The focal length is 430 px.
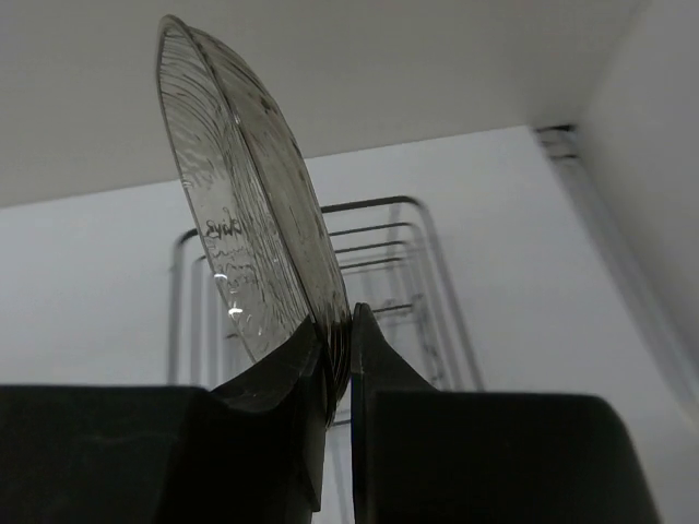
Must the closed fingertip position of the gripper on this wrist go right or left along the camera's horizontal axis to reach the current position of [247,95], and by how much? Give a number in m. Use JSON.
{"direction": "left", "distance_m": 0.027}

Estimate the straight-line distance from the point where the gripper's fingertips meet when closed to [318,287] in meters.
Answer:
0.031

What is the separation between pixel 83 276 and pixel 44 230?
3.97 inches

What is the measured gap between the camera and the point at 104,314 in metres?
0.499

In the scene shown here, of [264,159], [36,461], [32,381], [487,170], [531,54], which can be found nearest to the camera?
[36,461]

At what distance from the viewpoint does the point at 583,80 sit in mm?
575

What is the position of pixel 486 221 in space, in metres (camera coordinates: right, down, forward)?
(0.164, -0.049, 0.550)

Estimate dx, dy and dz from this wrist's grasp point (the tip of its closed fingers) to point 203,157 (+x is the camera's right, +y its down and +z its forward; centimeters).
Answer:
(-6.4, -6.5, 4.3)

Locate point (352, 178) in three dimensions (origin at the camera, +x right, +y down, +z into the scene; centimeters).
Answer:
(-0.9, -11.0, 58.8)

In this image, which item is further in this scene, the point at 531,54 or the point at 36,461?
the point at 531,54

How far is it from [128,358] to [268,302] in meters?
0.362

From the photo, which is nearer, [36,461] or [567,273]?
[36,461]

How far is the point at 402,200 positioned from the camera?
431mm

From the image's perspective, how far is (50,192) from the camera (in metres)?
0.574

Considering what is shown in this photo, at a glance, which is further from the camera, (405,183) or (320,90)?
(405,183)

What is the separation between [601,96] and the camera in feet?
1.925

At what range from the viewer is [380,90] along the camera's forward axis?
529 mm

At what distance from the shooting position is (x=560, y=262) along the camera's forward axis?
0.519 m

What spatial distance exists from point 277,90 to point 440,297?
30.8 centimetres

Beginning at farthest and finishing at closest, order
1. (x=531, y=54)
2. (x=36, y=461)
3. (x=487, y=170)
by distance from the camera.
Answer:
(x=487, y=170), (x=531, y=54), (x=36, y=461)

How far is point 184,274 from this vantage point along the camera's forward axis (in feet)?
1.713

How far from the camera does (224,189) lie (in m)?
0.191

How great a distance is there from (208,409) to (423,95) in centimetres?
56.7

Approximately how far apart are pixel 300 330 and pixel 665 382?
0.493 m

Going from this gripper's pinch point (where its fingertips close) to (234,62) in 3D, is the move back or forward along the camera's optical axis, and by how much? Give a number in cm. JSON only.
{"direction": "back", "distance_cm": 2.2}

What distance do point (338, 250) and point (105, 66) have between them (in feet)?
1.035

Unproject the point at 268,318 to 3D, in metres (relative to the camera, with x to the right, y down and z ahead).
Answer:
(-0.042, 0.028, 0.199)
